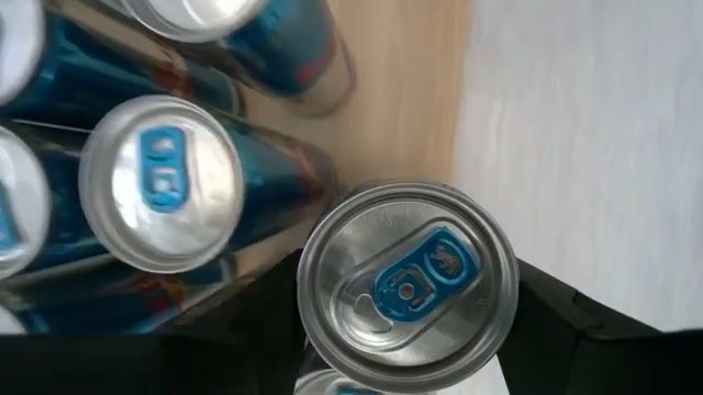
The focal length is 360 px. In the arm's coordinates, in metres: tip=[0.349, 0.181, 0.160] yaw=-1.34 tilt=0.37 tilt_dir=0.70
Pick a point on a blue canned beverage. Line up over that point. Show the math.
Blue canned beverage: at (408, 279)
Going straight down, the gripper lands at: (387, 263)
Offset right in the image ≈ 0.007 m
Offset up in the image ≈ 0.000 m
Image right, in the arm's axes = (cos(yaw), sin(yaw)) = (cos(-1.34), sin(-1.34)) = (0.229, -0.973)
Image up, in the arm's axes = (-sin(yaw), cos(yaw)) = (0.973, 0.229)
Move = offset right · image right + offset up · image up = 0.007 · (0.229, -0.973) + 0.000 · (0.973, 0.229) = (0.002, -0.007) m
New position = tip + move = (0.349, 0.181) + (0.002, -0.007) = (0.351, 0.174) m
Distance to move = √(0.002² + (-0.007)²) = 0.007 m
Lined up already (within 0.02 m)? 0.007 < 0.02, so yes
